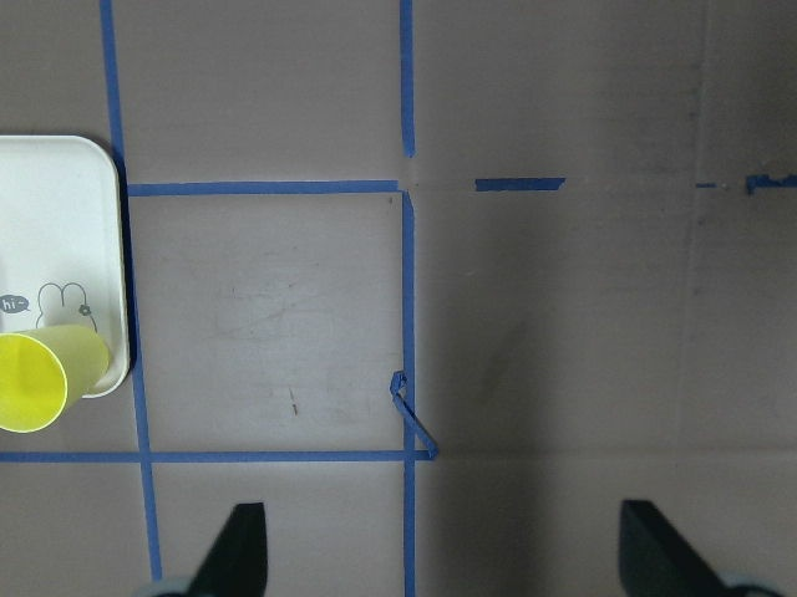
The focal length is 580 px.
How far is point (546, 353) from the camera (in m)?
0.501
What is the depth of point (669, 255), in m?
0.486
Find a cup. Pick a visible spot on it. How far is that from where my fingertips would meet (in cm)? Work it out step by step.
Where the fingertips would meet: pixel (446, 507), depth ≈ 16.0 cm
Cup: pixel (42, 378), depth ≈ 47.8 cm
Ahead = object depth − fingertip depth = 47.8 − 16.0 = 31.8 cm
Right of the fingertips ≈ -31.2 cm
Down from the fingertips ≈ 0.9 cm
Straight-line distance = √(ahead² + right² + down²) = √(31.8² + (-31.2)² + 0.9²) = 44.6 cm
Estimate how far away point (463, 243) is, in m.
0.486
